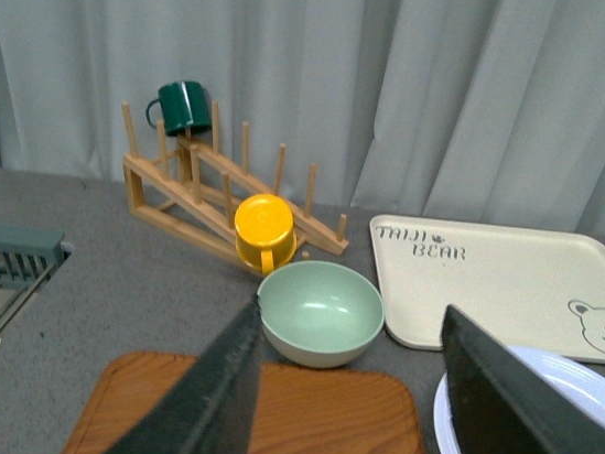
- How far away does the spot at pixel (257, 230) sit from the point where this was shot? In centimetres, please. Round it.
- The depth is 50cm.
- Where along the depth axis is the spot at pixel (321, 201), counting from the camera? In centimetres, please. Round it.
- It's about 75cm away.
- How far does the camera sit from the spot at pixel (470, 364)? In centimetres, please. Round it.
- About 8cm.
